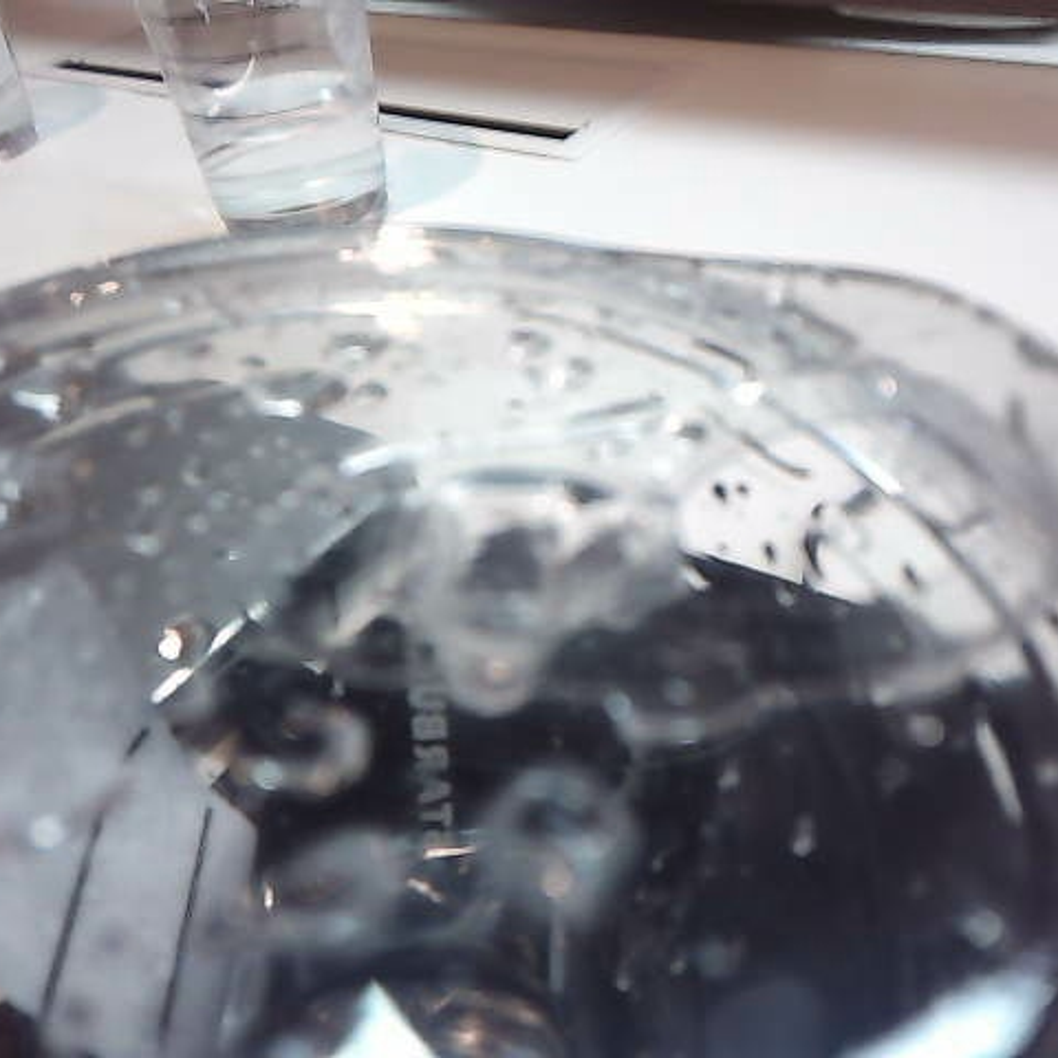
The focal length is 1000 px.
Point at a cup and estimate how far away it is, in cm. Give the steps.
Position in the image: (270, 82)
Endpoints: (184, 118), (374, 95)
Size in the image = √((374 - 184)² + (118 - 95)²) = 191 px
True size ≈ 6.7 cm
Depth = focal length · true size / size in the image = 1000 · 6.7 / 191 = 35.1 cm
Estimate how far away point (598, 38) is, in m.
0.529
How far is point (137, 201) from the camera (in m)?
0.429
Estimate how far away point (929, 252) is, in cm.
31.9
